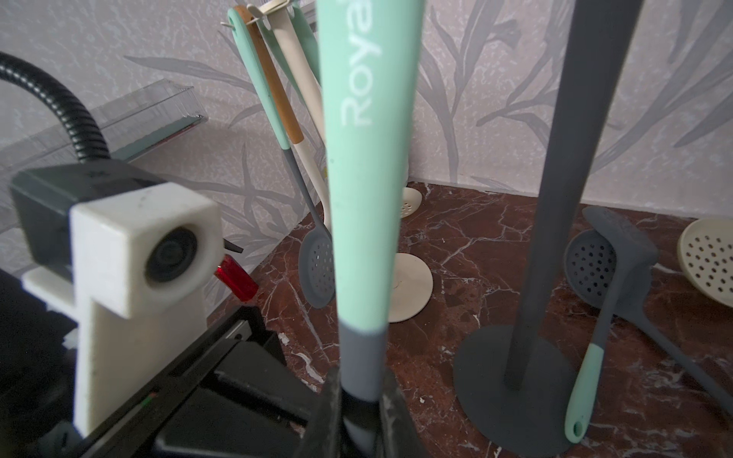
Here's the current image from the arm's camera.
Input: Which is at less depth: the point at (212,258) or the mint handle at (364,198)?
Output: the mint handle at (364,198)
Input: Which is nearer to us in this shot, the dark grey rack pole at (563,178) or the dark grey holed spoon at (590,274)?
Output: the dark grey rack pole
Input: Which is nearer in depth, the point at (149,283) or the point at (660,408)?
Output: the point at (149,283)
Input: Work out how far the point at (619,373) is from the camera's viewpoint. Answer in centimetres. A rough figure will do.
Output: 30 centimeters
